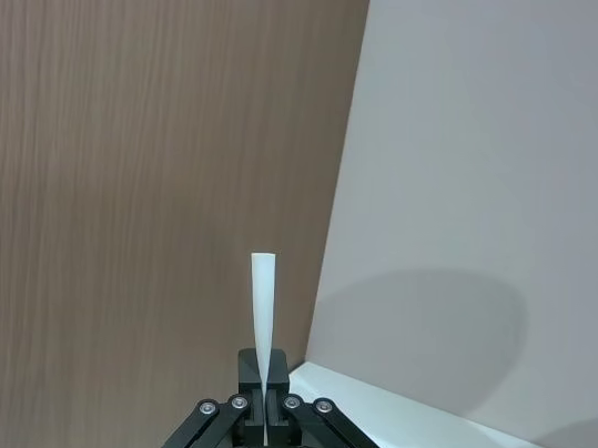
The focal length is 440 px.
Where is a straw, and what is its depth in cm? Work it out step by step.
Location: (262, 322)
Opposite edges: (263, 253), (263, 398)
Apparent span = 398 - 253 = 145 px
Physical span ~ 5.5 cm
Distance from the camera = focal length * physical span / apparent span = 440 * 5.5 / 145 = 16.7 cm
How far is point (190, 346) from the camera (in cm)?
49.0
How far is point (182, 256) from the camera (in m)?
0.436
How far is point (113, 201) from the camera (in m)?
0.344
